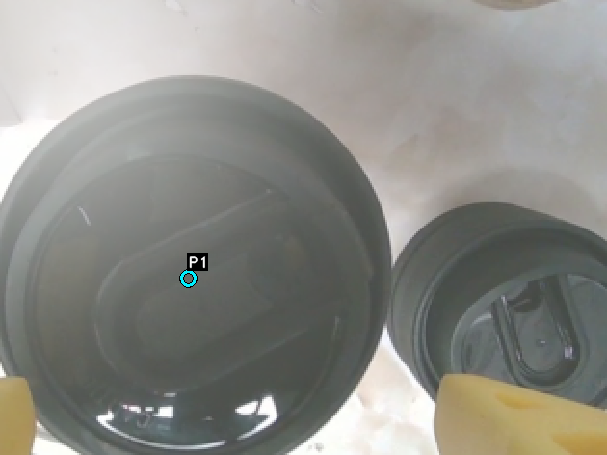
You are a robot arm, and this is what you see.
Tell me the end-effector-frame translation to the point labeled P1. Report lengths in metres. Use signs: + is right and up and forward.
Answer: [-0.009, +0.017, +0.014]
